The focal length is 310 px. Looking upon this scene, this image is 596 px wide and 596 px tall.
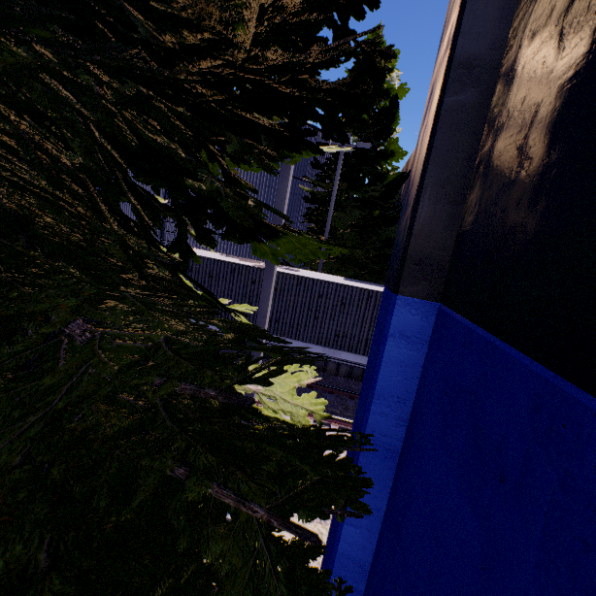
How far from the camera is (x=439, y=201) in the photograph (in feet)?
10.7

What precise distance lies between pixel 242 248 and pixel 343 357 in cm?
974

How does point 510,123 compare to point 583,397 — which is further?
point 510,123

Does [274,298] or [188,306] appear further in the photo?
[274,298]

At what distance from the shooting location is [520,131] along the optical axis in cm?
230

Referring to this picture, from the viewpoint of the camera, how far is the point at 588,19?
1748 millimetres

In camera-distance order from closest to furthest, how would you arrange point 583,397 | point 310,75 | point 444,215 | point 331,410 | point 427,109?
point 583,397, point 310,75, point 444,215, point 427,109, point 331,410

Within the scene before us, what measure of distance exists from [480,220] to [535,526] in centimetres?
224

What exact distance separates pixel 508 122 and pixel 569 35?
0.67 m

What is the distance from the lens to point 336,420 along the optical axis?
952cm

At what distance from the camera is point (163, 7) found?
3.26ft

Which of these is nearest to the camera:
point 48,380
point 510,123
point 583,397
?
point 48,380

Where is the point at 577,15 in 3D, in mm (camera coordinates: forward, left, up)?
(1873, -1703, 1727)

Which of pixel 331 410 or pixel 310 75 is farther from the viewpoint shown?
pixel 331 410

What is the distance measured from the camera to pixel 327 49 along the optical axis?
143 cm

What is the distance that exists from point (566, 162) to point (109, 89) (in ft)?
8.97

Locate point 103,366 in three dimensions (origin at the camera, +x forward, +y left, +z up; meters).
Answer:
(1.13, 0.71, -0.25)

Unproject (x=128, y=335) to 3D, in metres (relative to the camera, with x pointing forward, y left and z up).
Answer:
(1.34, 0.73, -0.16)

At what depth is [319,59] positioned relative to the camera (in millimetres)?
1521

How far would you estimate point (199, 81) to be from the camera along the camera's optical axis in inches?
73.6

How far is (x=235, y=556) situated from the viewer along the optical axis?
193 centimetres

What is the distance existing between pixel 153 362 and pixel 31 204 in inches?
30.4

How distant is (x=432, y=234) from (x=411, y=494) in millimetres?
2661
